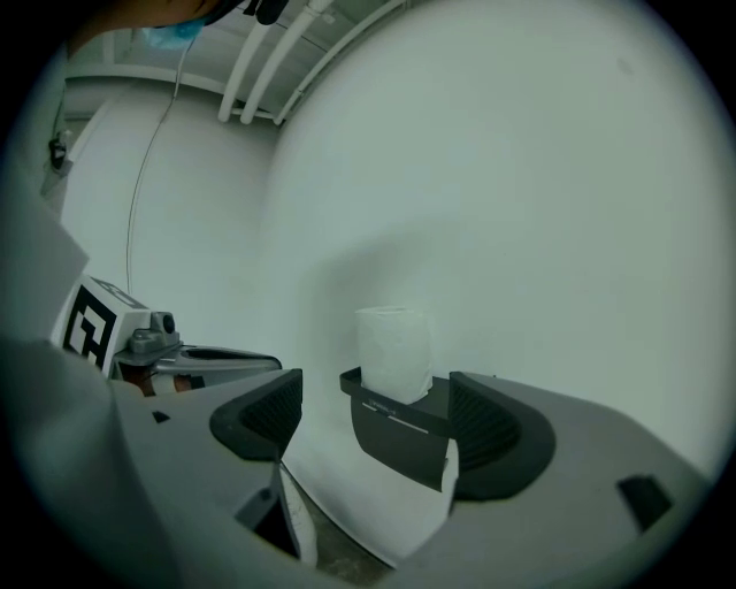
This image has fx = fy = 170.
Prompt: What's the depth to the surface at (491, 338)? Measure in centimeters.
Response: 17.9

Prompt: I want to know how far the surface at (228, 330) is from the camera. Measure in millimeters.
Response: 870

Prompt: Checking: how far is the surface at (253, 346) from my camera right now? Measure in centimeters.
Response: 96.0

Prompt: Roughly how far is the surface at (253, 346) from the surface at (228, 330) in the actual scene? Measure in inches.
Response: 7.4

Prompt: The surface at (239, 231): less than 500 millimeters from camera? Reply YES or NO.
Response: NO

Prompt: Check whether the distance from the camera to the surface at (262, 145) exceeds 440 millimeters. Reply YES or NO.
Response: YES

